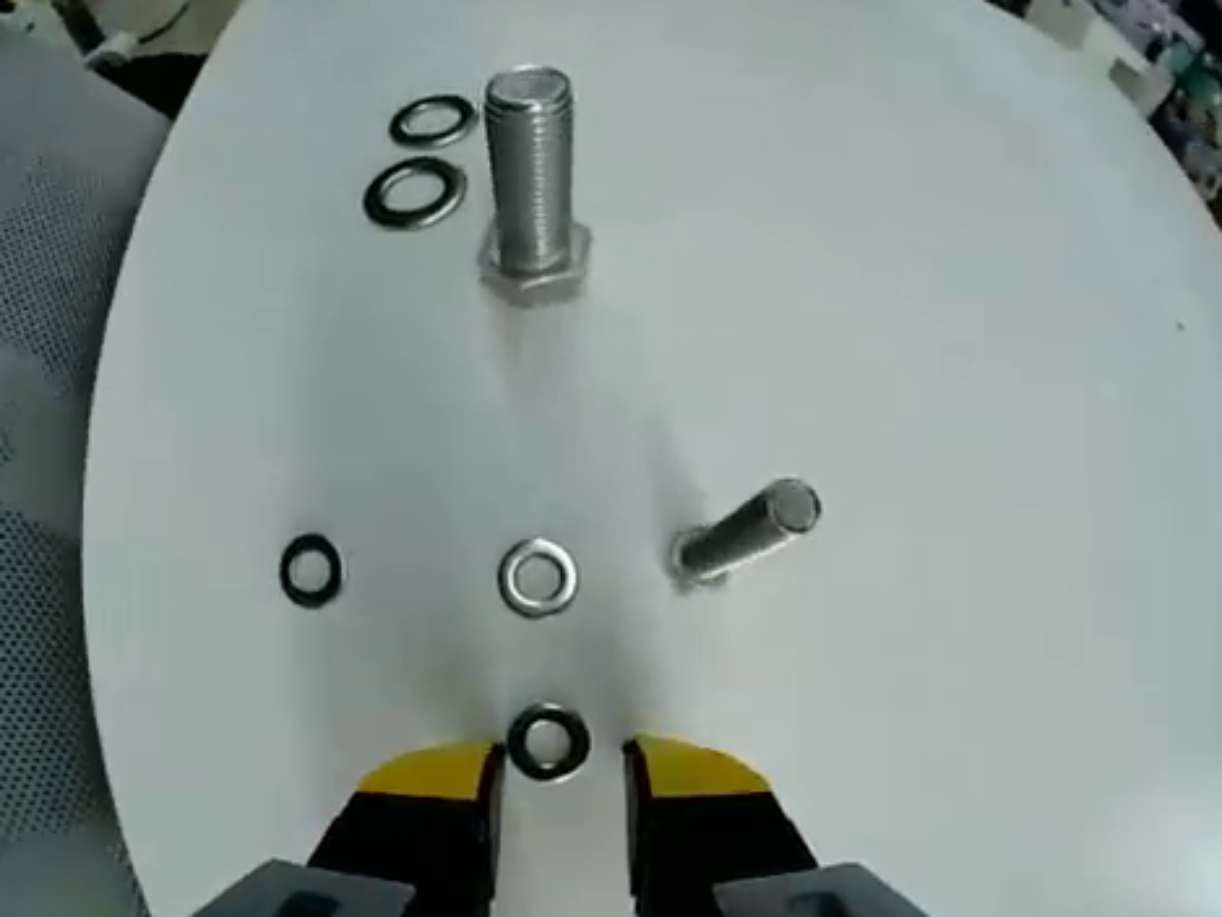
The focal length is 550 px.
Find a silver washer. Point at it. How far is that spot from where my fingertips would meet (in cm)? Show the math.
Where the fingertips would meet: at (583, 725), depth: about 12.8 cm
Silver washer: at (538, 577), depth: about 13.5 cm
Forward = object depth - fingertip depth = 13.5 - 12.8 = 0.7 cm
Right of the fingertips: about -1.1 cm
Down from the fingertips: about -3.7 cm
Distance = sqrt(forward^2 + right^2 + down^2) = sqrt(0.7^2 + (-1.1)^2 + (-3.7)^2) = 3.9 cm
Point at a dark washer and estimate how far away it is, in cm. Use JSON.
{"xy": [548, 743], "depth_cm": 12.5}
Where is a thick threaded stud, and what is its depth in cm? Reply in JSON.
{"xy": [532, 168], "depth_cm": 10.8}
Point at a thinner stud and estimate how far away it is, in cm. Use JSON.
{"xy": [749, 532], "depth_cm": 8.7}
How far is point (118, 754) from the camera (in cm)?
12.4
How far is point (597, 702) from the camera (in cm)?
12.7
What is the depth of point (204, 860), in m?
0.116
